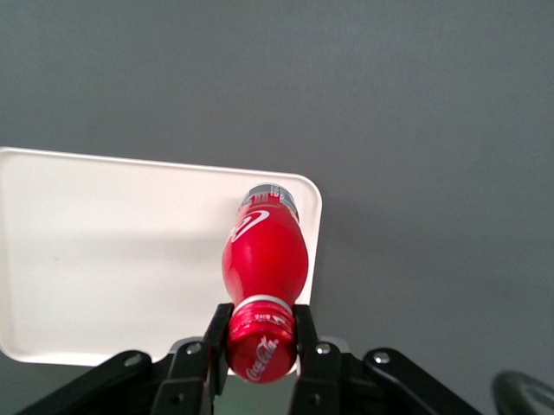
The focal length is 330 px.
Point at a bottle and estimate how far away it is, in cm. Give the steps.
Location: (264, 263)
Edges: (225, 283), (304, 283)
Apparent size = 304 - 225 = 79 px
Real size ≈ 4.5 cm
Distance from the camera = focal length · real size / apparent size = 330 · 4.5 / 79 = 18.8 cm
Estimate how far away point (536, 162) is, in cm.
41.0
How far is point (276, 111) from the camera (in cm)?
37.8
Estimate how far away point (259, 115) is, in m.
0.38
